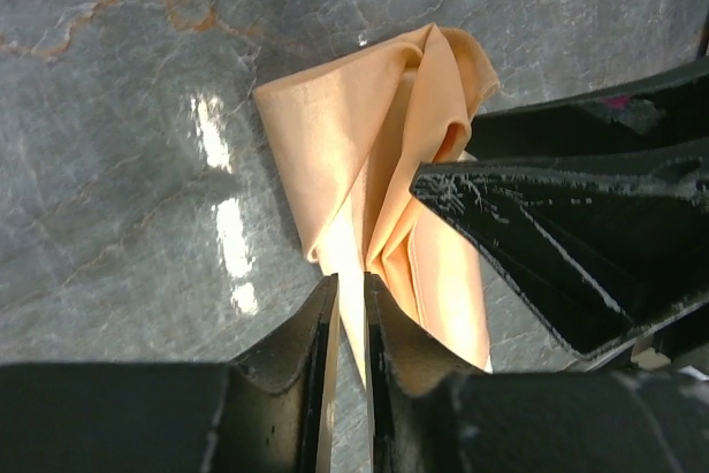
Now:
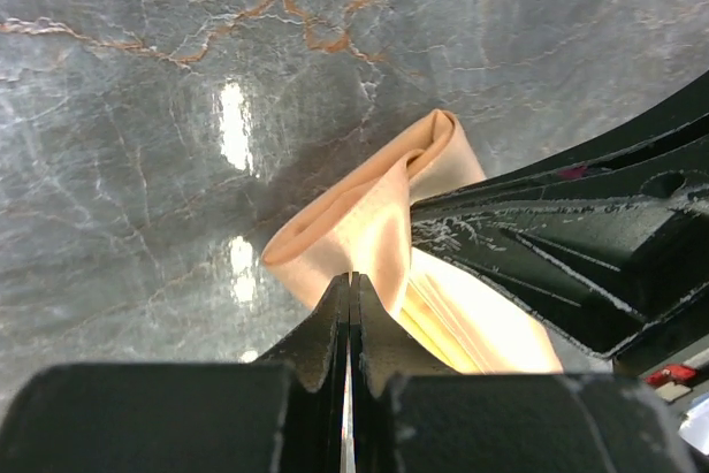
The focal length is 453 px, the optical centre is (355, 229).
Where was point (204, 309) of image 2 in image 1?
[121, 290]
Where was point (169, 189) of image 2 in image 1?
[60, 177]
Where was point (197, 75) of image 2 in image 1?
[66, 65]
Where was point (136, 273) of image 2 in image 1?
[43, 261]
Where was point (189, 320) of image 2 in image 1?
[108, 303]
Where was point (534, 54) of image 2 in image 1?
[417, 12]
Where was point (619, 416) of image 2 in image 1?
on the gripper
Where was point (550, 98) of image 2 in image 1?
hidden
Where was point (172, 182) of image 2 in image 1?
[62, 170]
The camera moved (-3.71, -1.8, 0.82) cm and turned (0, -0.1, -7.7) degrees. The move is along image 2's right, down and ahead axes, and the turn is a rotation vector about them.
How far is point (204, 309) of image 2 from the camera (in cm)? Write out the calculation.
In image 1: (121, 290)
Lens distortion: small
Without the rotation = (121, 290) rotated by (0, 0.1, 7.7) degrees = (116, 258)
Disparity in x = 116 - 204 = -88 px
Pixels from centre = 116 - 355 = -239 px
Depth = (focal length * move right - pixels from centre * move ahead) / disparity = (453 * (-3.71) - (-239) * 0.82) / (-88) = (-1680.63 - (-195.98)) / (-88) = -1484.65 / (-88) = 16.9 cm
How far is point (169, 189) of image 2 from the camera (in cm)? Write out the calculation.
In image 1: (60, 177)
Lens distortion: small
Without the rotation = (60, 177) rotated by (0, 0.1, 7.7) degrees = (71, 138)
Disparity in x = 71 - 169 = -98 px
Pixels from centre = 71 - 355 = -284 px
Depth = (focal length * move right - pixels from centre * move ahead) / disparity = (453 * (-3.71) - (-284) * 0.82) / (-98) = (-1680.63 - (-232.88)) / (-98) = -1447.75 / (-98) = 14.8 cm
